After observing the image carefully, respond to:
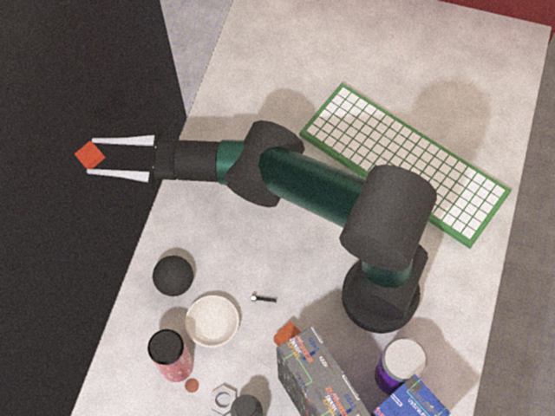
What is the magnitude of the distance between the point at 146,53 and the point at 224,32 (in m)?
0.393

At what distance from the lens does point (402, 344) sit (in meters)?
1.185

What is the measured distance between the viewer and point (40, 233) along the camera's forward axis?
1.566 m

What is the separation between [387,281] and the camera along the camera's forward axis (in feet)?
3.801

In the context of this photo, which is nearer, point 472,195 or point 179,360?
point 179,360

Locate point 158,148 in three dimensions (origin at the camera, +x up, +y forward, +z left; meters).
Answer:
(0.096, 1.320, 0.193)

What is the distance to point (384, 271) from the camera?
1.125m

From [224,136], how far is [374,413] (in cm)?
59.9

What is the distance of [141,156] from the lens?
6.756 ft

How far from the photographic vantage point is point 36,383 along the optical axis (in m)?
1.759

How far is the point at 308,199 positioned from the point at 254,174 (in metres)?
0.133

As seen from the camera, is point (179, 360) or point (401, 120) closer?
point (179, 360)

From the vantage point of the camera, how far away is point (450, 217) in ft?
4.513

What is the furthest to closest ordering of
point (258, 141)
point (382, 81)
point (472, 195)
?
point (382, 81), point (472, 195), point (258, 141)

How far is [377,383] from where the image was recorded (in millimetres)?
1271

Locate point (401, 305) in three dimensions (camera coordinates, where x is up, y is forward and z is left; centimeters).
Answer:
(-14.2, 118.9, -18.0)

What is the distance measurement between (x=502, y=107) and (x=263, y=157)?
0.499 m
